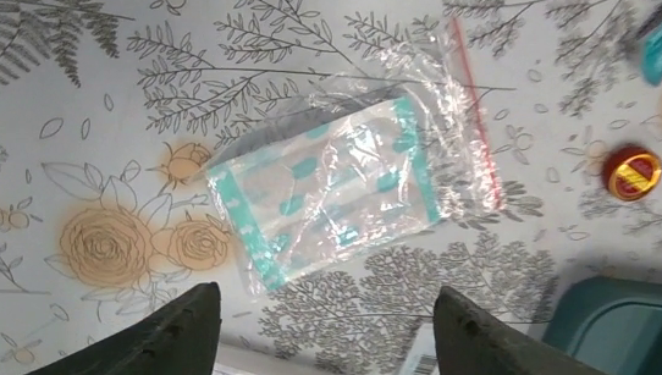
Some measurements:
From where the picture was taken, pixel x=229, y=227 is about 23.9 cm away.
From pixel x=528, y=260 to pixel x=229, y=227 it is 15.1 cm.
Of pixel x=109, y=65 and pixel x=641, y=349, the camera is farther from pixel x=641, y=349.
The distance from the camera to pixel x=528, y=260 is 26.5 cm.
